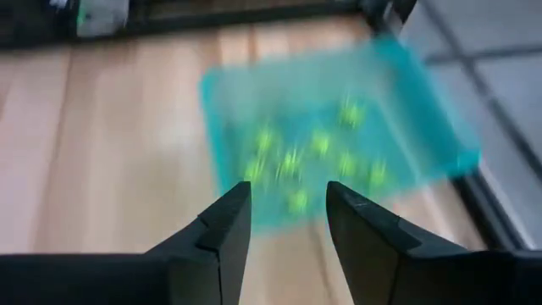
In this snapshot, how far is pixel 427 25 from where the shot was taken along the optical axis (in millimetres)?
1691

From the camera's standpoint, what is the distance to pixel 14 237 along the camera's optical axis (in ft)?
0.694

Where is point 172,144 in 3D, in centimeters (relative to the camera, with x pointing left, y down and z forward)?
(9.0, -0.6, 25.5)

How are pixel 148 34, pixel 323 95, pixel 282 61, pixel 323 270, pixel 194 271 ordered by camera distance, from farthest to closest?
pixel 148 34
pixel 323 95
pixel 282 61
pixel 323 270
pixel 194 271

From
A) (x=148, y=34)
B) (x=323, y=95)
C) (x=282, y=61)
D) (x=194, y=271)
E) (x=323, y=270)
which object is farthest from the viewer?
(x=148, y=34)

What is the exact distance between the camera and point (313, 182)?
240 mm

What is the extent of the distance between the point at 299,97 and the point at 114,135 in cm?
18.1

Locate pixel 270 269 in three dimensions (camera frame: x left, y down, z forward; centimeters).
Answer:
(-0.1, 9.1, 20.8)

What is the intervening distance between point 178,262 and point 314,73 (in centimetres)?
24.5

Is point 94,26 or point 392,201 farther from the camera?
point 94,26

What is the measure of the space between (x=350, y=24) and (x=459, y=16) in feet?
6.314

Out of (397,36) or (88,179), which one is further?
(397,36)

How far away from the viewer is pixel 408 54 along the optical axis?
0.238 metres

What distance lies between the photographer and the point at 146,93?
11.05 inches

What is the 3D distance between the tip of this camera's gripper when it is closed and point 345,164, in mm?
152

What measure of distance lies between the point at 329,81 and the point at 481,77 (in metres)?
1.691

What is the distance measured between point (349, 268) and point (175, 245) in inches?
2.15

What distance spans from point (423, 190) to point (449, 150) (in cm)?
4.5

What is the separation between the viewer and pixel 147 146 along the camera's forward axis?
253mm

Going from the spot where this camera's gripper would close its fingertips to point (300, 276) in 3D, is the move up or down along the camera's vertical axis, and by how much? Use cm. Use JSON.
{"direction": "down", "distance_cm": 7.7}

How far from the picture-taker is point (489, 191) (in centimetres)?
22.7

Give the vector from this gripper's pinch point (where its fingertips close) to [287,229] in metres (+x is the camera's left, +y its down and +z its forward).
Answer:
(-0.004, 0.045, 0.114)

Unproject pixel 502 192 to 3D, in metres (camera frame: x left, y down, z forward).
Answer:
(-0.198, 0.036, 0.230)

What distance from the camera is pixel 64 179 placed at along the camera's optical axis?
0.771 ft

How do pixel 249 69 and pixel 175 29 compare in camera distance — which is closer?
pixel 249 69

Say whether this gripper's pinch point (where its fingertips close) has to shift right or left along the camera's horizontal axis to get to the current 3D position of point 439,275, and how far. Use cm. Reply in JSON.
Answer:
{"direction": "right", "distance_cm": 2.0}

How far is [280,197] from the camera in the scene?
0.761 ft
